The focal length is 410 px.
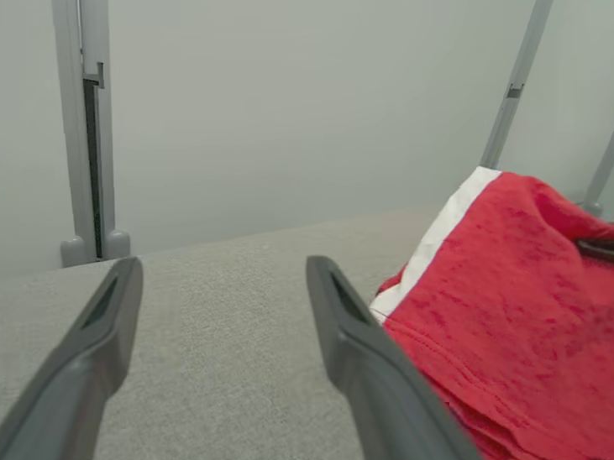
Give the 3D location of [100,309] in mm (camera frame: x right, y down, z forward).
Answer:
(-42, 16, 79)

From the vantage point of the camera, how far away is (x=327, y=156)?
87.3 cm

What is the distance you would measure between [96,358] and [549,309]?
10.26 inches

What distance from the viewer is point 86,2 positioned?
502mm

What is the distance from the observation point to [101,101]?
1.844 ft

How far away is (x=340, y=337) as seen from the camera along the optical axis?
83mm

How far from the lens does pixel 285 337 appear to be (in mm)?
281

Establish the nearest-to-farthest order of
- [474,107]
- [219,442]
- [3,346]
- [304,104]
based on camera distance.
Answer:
[219,442] → [3,346] → [304,104] → [474,107]

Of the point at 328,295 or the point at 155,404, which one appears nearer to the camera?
the point at 328,295

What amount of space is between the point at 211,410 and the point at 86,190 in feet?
1.687

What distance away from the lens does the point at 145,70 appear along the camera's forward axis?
22.91 inches

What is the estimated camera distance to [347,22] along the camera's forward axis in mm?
761

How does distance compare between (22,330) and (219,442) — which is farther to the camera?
(22,330)

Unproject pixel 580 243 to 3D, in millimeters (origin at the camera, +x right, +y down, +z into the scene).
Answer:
(165, 9, 278)

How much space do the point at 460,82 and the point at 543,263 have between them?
2.800 ft

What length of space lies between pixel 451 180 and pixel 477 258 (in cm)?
94.6

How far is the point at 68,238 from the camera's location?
0.615 meters

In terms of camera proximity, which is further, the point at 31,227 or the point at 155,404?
the point at 31,227

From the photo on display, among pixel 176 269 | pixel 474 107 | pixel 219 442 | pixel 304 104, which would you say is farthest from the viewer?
pixel 474 107

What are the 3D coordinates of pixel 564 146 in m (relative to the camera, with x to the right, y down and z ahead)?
(0.676, -0.221, 1.212)

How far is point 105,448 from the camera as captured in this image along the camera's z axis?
18.1cm

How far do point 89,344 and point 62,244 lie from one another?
2.124 feet

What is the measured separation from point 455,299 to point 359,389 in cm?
20.2
